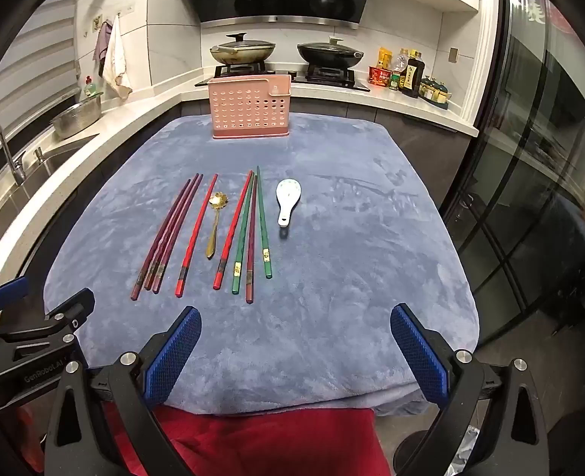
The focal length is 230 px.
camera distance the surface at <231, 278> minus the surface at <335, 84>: -55.2 centimeters
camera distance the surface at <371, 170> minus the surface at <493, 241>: -32.2 centimeters
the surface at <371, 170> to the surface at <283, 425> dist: 44.9 centimeters
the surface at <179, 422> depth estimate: 16.2 centimeters
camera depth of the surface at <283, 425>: 16.9 centimeters
